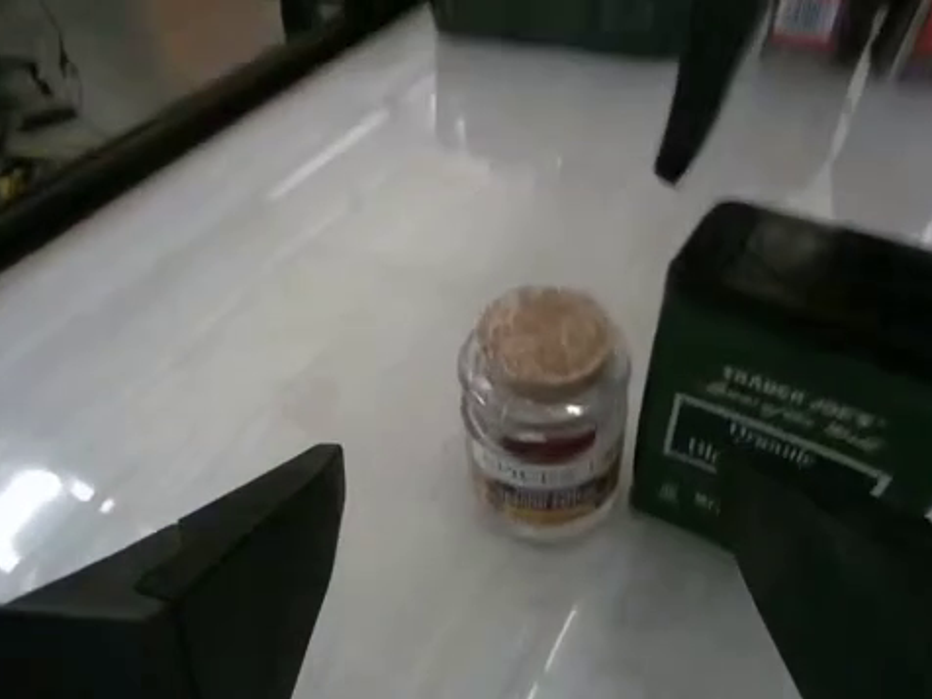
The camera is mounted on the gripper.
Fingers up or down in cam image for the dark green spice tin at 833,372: up
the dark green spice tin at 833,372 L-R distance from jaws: right by 49 millimetres
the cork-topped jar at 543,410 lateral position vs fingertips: right by 4 millimetres
